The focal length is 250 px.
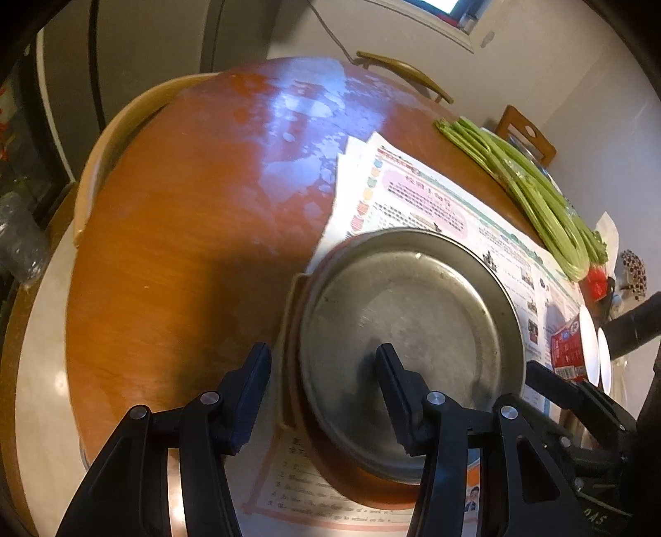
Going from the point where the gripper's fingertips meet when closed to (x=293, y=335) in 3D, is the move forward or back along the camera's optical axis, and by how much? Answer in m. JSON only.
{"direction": "back", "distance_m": 0.020}

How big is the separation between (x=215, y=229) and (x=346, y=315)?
10.0 cm

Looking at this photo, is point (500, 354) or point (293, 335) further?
point (500, 354)

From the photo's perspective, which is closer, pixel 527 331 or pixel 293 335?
pixel 293 335

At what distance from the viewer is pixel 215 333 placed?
12.6 cm

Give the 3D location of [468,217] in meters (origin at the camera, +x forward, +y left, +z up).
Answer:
(0.256, -0.165, 0.075)

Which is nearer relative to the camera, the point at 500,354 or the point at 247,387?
the point at 247,387

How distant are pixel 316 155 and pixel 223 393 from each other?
211mm

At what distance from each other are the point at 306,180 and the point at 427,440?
195 mm

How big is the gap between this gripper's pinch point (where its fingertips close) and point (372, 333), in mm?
26

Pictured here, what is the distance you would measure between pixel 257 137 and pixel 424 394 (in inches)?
9.41

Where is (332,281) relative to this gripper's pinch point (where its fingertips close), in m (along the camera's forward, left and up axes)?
(0.002, -0.004, 0.035)

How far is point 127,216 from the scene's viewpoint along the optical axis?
0.443ft

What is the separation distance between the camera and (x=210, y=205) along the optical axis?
0.523ft

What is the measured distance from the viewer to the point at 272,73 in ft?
0.975

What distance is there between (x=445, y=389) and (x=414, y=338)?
1.42 inches

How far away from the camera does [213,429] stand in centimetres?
6.5

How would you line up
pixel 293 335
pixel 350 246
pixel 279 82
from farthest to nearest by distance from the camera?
pixel 279 82 → pixel 350 246 → pixel 293 335

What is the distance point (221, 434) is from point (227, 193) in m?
0.158

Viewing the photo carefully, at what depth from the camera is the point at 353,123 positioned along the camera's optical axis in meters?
0.273

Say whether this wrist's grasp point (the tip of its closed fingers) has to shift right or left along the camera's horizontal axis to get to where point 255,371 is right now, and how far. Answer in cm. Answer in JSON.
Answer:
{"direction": "left", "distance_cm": 2.8}

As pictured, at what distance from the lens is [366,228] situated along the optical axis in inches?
7.55

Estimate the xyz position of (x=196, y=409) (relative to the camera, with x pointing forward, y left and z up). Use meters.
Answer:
(0.068, 0.043, -0.041)

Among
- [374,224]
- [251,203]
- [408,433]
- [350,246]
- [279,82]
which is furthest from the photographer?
[279,82]

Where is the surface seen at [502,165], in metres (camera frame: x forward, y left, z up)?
(0.334, -0.311, 0.208)

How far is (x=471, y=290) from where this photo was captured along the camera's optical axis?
153 millimetres

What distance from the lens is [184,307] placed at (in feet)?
0.413
